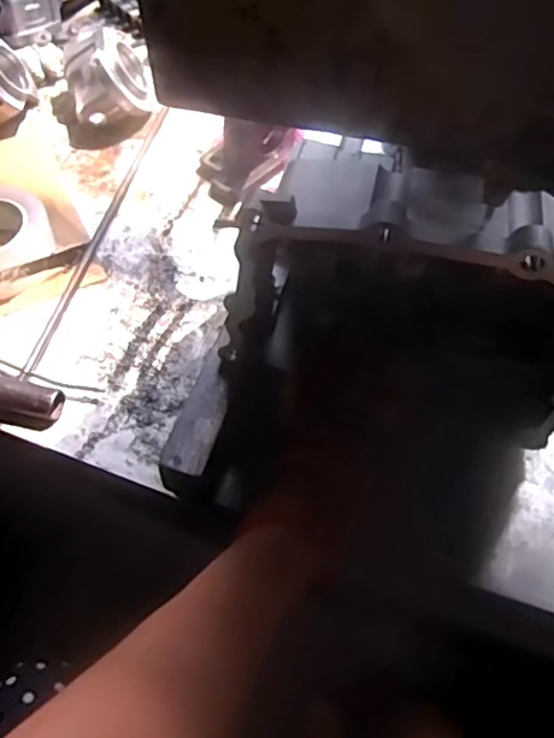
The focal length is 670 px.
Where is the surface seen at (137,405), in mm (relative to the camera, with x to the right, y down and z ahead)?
(-118, 28, 573)

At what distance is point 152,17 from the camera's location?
231 millimetres

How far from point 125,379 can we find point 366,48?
1.376 ft

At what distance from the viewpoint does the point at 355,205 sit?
0.390 m

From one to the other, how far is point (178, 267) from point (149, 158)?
0.176 meters

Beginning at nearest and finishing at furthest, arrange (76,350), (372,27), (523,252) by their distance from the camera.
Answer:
(372,27)
(523,252)
(76,350)

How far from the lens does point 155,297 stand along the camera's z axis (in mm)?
639

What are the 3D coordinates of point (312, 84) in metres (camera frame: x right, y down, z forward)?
(0.013, -0.106, 0.239)

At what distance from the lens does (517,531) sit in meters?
0.491

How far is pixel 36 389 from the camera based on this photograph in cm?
55.8

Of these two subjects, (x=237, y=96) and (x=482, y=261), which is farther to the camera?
(x=482, y=261)

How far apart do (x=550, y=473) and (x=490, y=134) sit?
1.095 ft

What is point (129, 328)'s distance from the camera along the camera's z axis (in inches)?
24.44

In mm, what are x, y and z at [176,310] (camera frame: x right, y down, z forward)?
(-95, -57, 631)

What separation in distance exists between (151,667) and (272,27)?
0.930 feet

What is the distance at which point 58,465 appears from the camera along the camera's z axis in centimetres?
111.5

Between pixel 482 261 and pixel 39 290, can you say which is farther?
pixel 39 290

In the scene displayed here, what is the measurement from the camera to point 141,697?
32.2 cm

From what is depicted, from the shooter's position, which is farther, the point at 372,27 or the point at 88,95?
the point at 88,95

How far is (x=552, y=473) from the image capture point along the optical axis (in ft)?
1.684

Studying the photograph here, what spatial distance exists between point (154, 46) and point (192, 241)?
17.36 inches

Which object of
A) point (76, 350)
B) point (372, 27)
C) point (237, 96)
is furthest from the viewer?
point (76, 350)
